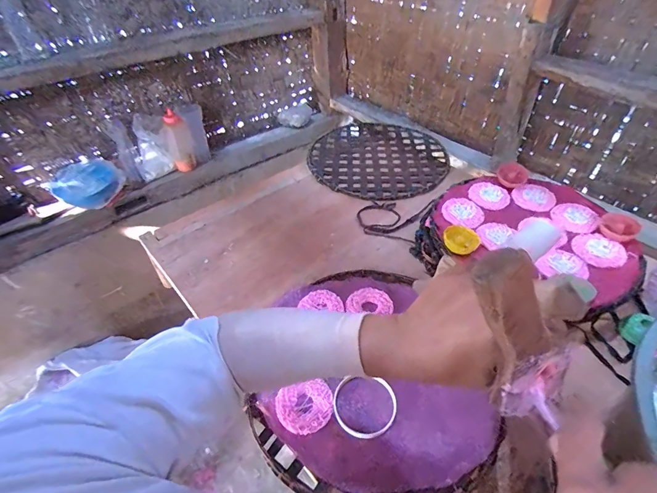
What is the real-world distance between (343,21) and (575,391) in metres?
1.292

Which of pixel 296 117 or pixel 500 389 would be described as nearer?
pixel 500 389

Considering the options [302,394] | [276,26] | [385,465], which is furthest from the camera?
[276,26]

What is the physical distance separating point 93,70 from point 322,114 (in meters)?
0.779

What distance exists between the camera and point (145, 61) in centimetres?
100.3

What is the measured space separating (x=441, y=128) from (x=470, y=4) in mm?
339

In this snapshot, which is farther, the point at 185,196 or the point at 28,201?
the point at 185,196

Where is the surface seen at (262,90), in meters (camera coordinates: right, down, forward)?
(-0.240, -0.569, 1.311)

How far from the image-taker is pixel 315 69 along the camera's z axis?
1378 millimetres

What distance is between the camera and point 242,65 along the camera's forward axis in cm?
121.8

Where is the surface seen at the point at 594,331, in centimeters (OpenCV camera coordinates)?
(44.2, 14.1, 59.6)

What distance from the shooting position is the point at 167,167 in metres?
1.118

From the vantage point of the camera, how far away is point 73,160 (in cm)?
98.4

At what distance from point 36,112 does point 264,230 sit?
26.25 inches

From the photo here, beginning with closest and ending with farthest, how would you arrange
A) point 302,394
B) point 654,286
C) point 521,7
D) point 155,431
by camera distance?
point 155,431
point 302,394
point 654,286
point 521,7

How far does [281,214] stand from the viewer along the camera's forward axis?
2.755 feet

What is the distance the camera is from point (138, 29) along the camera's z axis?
39.93 inches

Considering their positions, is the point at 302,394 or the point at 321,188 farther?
the point at 321,188

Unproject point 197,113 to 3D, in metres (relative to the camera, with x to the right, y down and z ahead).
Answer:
(-0.445, -0.453, 1.217)

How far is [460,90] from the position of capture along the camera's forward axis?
108.1 cm

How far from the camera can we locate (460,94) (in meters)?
1.084

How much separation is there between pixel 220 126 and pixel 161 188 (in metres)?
0.329

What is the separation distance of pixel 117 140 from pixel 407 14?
969 mm
